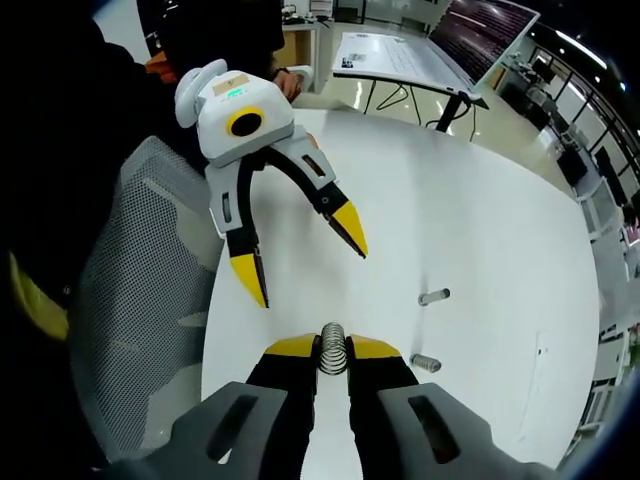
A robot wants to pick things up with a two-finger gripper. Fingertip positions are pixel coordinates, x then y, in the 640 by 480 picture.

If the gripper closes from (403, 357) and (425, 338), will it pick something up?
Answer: No

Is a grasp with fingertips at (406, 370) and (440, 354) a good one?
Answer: Yes

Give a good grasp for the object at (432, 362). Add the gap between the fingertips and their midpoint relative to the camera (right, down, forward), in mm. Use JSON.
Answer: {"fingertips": [[417, 377], [429, 348]], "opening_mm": 37, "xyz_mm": [111, 137, 199]}

